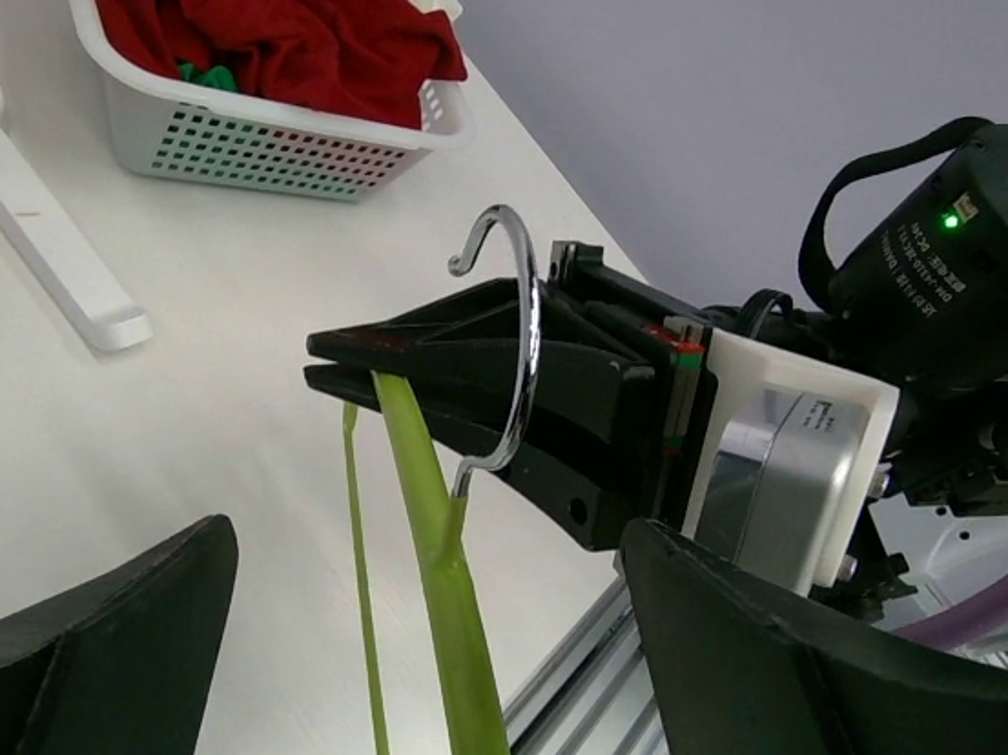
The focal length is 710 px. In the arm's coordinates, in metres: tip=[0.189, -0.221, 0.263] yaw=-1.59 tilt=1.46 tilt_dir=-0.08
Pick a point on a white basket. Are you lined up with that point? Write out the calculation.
White basket: pixel (188, 132)
Going straight down, the gripper lands at: (172, 735)
Error right in the picture ≈ -0.074 m (as if seen from straight overhead; perspective puts the point's pixel right of the landing spot)
Error up in the picture ≈ 0.330 m
Picture right, in the arm's axes = (cos(yaw), sin(yaw)) = (cos(-1.59), sin(-1.59)) = (-0.019, -1.000)
Picture up, in the arm's axes = (-sin(yaw), cos(yaw)) = (1.000, -0.019)
Move = error right × picture right + error up × picture up = -0.074 × (-0.019, -1.000) + 0.330 × (1.000, -0.019) = (0.331, 0.068) m
New position = tip + move = (0.189, -0.221) + (0.331, 0.068) = (0.520, -0.153) m
Length of the move = √(0.331² + 0.068²) = 0.338 m
Lined up (within 0.02 m)? 0.338 ≥ 0.02, so no
